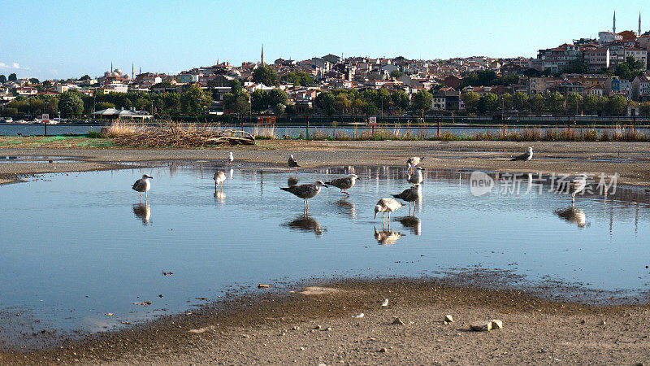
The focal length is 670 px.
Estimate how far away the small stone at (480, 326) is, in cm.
531.2
